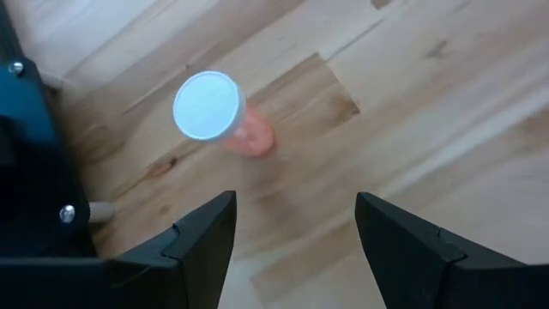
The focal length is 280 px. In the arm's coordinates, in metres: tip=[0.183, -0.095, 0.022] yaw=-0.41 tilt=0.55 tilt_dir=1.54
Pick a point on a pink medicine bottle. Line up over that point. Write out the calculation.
Pink medicine bottle: at (225, 118)
Going straight down, the gripper lands at: (313, 204)
Error right in the image ≈ -0.025 m
Error up in the image ≈ 0.032 m
Image right, in the arm's axes = (cos(yaw), sin(yaw)) = (cos(-0.41), sin(-0.41)) = (0.917, -0.399)
Image up, in the arm's axes = (-sin(yaw), cos(yaw)) = (0.399, 0.917)
Move = error right * image right + error up * image up = -0.025 * (0.917, -0.399) + 0.032 * (0.399, 0.917) = (-0.010, 0.039) m
Goal = tip + move = (0.183, -0.095) + (-0.010, 0.039) = (0.173, -0.056) m
Distance to move = sqrt((-0.010)^2 + 0.039^2) = 0.040 m
Lined up before moving (within 0.02 m)? 0.040 >= 0.02, so no
